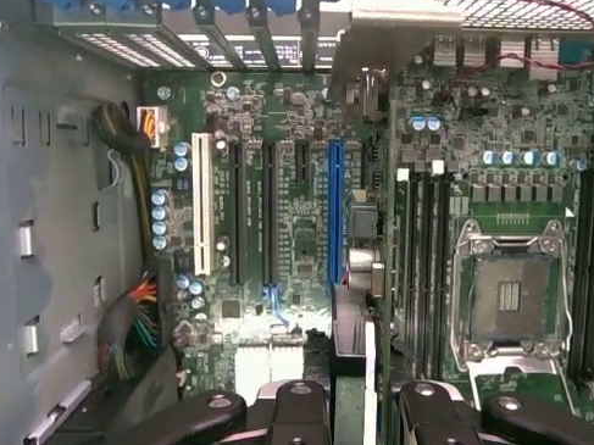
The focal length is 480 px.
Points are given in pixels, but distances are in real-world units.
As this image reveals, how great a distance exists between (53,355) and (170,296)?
0.327ft

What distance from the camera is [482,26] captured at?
0.250m

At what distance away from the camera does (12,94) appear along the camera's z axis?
7.01 inches

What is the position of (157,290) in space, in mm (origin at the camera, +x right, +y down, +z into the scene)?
(-81, 40, 291)

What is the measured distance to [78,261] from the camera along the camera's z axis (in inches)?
9.16

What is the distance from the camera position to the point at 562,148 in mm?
295

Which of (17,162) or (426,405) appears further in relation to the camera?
(17,162)

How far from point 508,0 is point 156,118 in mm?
192

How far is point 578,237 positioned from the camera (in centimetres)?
30.1

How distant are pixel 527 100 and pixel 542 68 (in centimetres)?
3.3

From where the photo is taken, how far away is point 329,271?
30.6 centimetres

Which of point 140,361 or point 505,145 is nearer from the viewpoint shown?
point 140,361

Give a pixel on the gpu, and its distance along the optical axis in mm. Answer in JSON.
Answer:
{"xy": [353, 354], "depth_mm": 129}

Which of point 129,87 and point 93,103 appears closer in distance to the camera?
point 93,103

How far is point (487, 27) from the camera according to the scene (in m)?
0.250

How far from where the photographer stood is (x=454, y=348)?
315mm

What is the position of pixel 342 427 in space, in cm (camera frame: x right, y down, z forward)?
(1.2, 5.4, 12.7)

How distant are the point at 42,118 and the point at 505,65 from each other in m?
0.234
